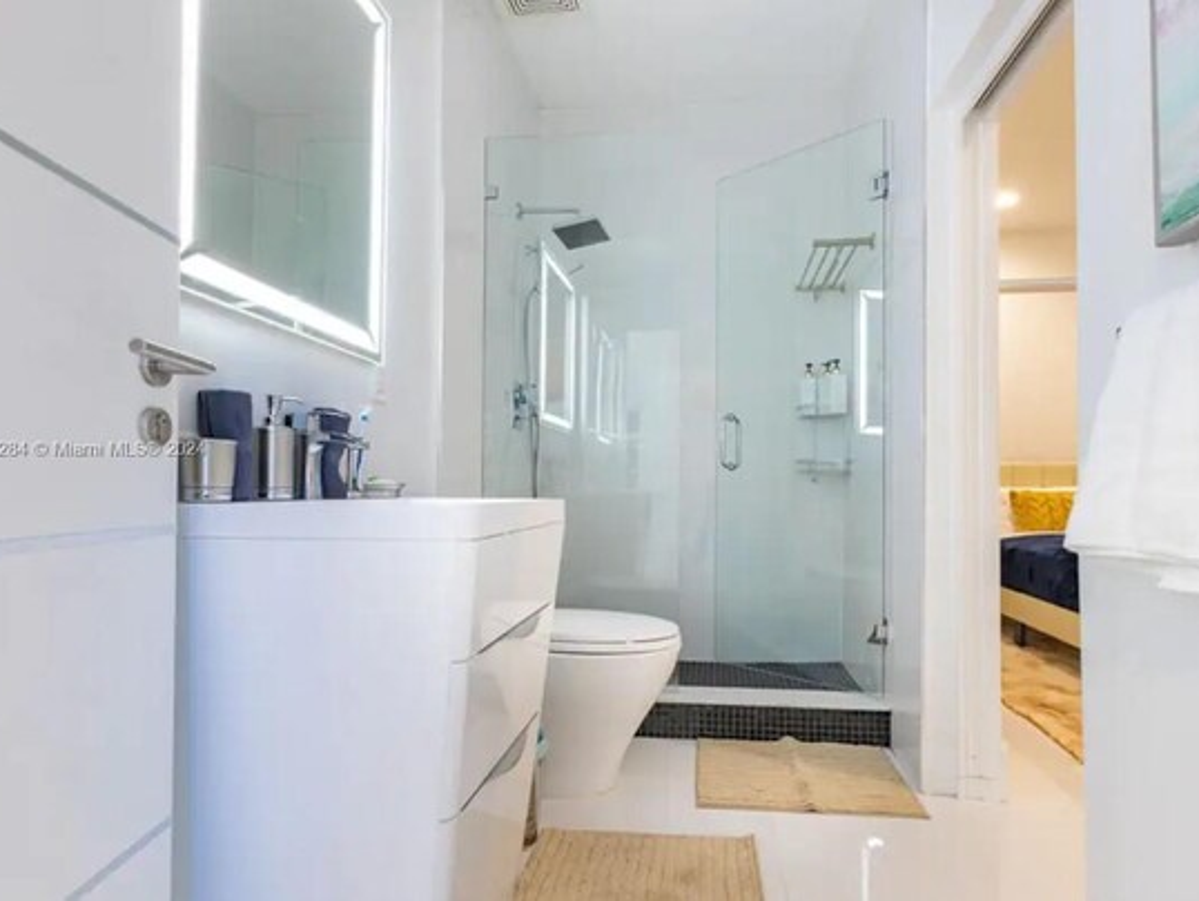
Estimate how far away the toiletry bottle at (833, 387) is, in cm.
291.2
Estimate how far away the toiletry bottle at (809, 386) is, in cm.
299.2
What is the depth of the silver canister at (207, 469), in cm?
108.0
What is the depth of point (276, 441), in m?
1.28
